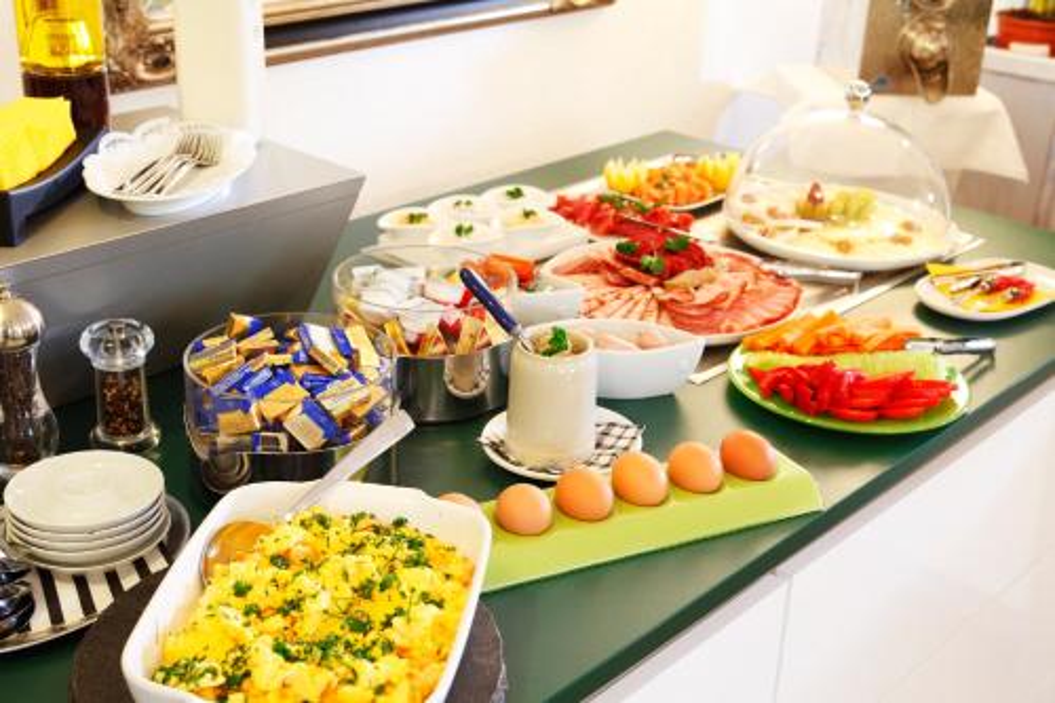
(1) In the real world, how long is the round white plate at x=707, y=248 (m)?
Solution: Approx. 0.289m.
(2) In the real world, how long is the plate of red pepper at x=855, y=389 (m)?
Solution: Approx. 0.254m.
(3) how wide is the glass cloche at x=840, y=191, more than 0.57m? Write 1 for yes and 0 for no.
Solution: 0
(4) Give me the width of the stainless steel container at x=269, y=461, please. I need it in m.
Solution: Approx. 0.195m.
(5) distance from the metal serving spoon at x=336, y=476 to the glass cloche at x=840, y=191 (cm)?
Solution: Approx. 117.9cm.
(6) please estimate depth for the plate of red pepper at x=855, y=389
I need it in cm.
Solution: Approx. 221.0cm.
